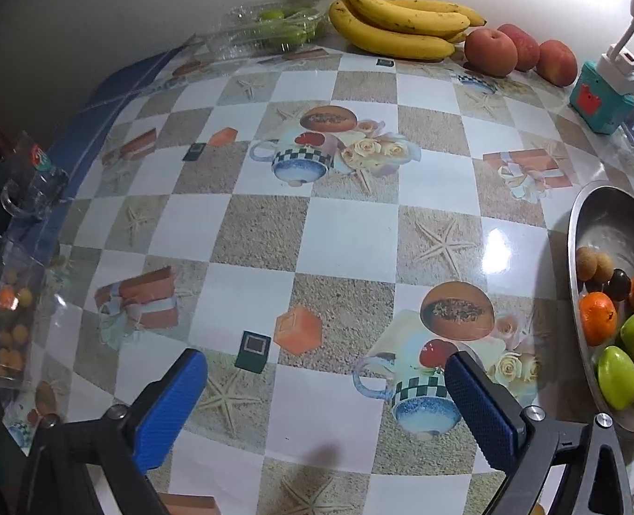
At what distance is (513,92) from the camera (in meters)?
0.253

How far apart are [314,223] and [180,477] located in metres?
0.211

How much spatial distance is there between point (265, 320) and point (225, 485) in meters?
0.120

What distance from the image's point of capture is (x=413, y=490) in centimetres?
12.5

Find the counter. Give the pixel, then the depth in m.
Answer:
(346, 237), 0.199 m

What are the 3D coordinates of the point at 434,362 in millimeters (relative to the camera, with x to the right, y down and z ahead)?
(72, 64, 157)

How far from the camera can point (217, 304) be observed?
0.189 metres

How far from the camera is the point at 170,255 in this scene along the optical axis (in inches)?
8.29

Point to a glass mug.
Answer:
[31, 181]

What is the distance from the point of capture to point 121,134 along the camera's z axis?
0.297 meters

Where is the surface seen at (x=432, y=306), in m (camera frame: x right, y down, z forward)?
(0.075, 0.031, 0.172)

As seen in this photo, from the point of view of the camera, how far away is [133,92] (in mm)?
357

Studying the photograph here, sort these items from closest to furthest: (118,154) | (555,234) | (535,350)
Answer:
1. (535,350)
2. (555,234)
3. (118,154)

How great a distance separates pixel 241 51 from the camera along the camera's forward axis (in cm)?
34.7

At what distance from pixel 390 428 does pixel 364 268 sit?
104mm

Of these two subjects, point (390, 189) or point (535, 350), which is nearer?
point (535, 350)

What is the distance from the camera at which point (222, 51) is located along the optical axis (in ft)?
1.144

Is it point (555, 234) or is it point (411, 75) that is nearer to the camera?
point (555, 234)

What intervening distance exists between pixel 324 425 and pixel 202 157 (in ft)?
0.817
